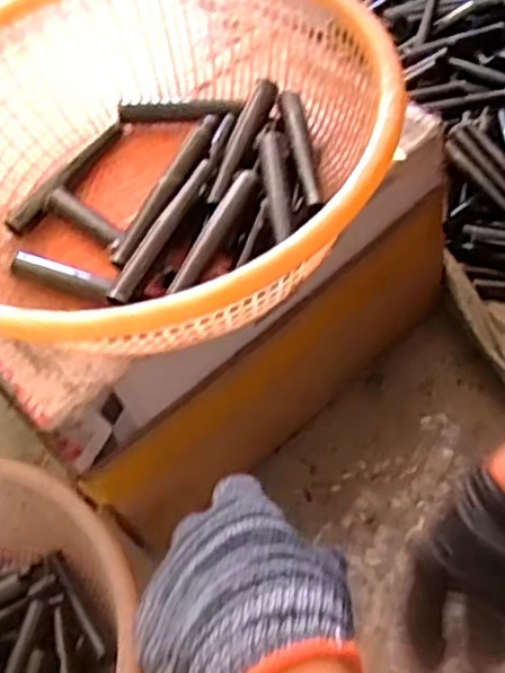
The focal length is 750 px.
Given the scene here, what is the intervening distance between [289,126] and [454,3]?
63.2cm

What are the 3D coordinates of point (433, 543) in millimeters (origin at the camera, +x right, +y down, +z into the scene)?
(110, 126, 449)

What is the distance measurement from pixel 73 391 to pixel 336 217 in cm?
25.3

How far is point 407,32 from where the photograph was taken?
44.96 inches

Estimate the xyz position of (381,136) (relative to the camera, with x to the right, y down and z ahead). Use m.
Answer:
(0.090, -0.138, 0.518)

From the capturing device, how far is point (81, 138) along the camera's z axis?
0.75 m

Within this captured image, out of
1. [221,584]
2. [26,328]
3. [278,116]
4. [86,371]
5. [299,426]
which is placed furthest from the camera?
[299,426]

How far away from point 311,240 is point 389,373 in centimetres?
41.1

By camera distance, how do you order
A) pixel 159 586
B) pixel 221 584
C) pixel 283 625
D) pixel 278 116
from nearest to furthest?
pixel 283 625
pixel 221 584
pixel 159 586
pixel 278 116

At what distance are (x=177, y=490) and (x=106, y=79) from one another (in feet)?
1.38

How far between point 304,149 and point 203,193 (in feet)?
0.32

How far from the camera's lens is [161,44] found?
0.74m

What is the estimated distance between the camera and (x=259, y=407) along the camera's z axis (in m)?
0.82

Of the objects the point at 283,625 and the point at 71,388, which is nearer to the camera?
the point at 283,625

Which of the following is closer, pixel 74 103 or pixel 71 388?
pixel 71 388

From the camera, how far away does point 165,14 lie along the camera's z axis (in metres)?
0.72

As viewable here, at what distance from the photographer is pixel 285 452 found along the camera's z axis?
85.0 centimetres

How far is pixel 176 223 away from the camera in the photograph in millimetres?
617

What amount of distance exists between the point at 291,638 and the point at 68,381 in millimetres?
399

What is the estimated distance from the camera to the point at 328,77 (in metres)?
0.70

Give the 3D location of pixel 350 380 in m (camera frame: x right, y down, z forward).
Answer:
(0.114, 0.051, 0.866)

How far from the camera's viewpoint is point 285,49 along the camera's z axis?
0.72 metres

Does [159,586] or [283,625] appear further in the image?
[159,586]
